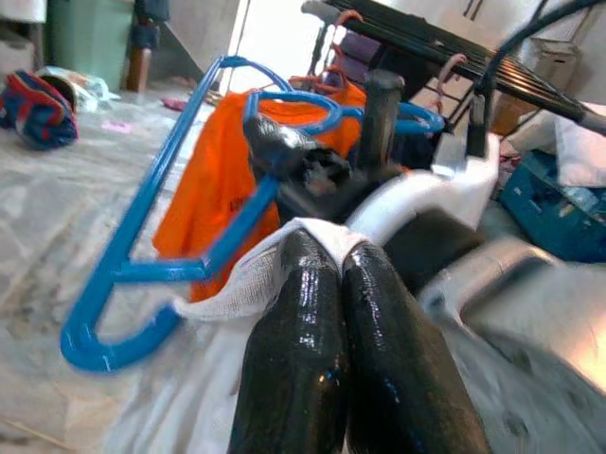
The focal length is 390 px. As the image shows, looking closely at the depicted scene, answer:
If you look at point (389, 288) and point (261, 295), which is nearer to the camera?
point (389, 288)

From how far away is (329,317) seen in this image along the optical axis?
0.205ft

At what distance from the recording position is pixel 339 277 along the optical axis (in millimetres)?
77

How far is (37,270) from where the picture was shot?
1.042 meters

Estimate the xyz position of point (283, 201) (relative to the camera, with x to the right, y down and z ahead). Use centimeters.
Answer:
(-1.2, -1.2, 18.6)

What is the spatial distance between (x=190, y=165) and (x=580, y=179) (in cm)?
109.5

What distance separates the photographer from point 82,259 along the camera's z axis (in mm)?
1127

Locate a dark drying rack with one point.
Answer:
[417,39]

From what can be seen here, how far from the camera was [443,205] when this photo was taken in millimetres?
150

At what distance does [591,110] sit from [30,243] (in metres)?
1.402

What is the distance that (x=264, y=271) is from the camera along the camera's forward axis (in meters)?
0.105

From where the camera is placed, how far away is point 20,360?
2.824 ft

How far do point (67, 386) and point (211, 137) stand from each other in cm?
68.5

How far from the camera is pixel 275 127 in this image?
209 millimetres

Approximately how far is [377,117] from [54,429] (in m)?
0.963

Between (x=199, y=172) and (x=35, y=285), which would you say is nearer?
(x=199, y=172)

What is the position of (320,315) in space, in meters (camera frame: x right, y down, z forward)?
(0.002, 0.015, 0.062)

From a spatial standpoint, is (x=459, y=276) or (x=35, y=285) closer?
(x=459, y=276)
